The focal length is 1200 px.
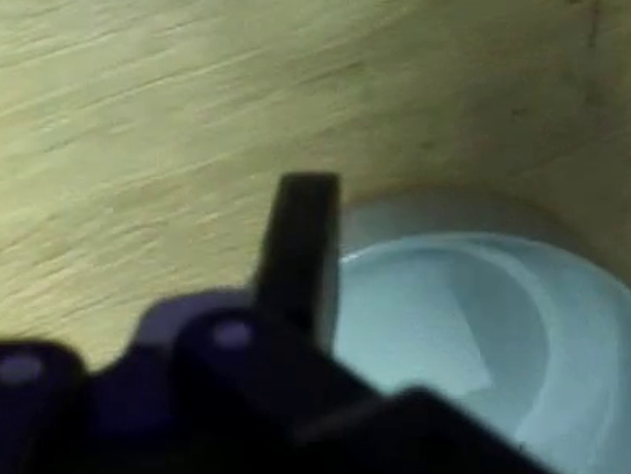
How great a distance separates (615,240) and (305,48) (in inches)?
5.69

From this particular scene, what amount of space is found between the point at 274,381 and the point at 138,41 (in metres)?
0.319

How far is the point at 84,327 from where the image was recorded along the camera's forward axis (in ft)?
1.514

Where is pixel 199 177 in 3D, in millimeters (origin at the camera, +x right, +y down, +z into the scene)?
(-41, -22, 439)

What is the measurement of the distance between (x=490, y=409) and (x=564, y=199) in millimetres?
88

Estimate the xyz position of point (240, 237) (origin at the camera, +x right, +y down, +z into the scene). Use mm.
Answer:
(-27, -1, 450)

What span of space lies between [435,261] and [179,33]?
0.126 m

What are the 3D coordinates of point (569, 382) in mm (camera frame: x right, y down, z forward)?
(98, 55, 462)

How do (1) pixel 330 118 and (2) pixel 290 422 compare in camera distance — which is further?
(1) pixel 330 118

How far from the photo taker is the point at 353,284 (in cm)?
45.1

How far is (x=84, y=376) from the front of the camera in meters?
0.114

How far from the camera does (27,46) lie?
413mm

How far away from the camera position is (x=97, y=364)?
0.469m

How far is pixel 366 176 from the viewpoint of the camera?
1.454 feet

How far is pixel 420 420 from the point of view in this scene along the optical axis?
9.7cm

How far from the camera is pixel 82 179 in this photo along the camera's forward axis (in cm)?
43.6

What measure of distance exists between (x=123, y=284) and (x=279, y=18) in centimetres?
11.6

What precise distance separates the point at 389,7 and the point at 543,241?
3.88 inches

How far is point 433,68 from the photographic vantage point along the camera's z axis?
0.426 metres
